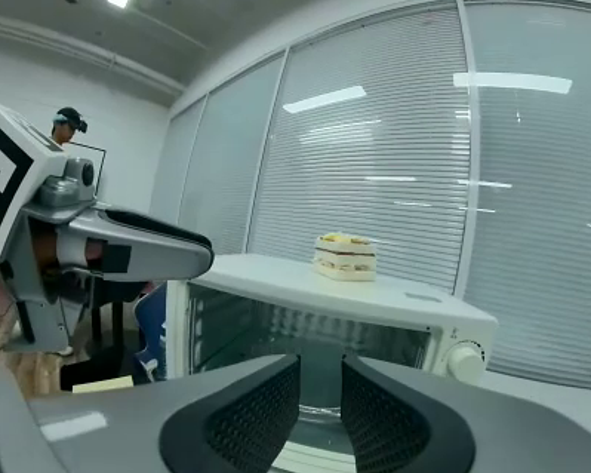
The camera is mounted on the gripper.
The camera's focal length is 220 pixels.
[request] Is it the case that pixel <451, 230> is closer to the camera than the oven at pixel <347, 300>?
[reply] No.
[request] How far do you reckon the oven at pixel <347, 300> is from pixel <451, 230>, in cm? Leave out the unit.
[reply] 62.6
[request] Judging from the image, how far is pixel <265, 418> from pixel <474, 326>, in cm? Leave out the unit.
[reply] 23.3
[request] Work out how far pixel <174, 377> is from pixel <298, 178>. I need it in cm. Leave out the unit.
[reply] 97.5
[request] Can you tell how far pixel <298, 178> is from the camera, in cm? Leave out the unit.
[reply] 109.7
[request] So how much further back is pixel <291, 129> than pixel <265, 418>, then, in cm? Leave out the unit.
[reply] 110.1
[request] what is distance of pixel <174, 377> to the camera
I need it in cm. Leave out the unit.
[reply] 27.9
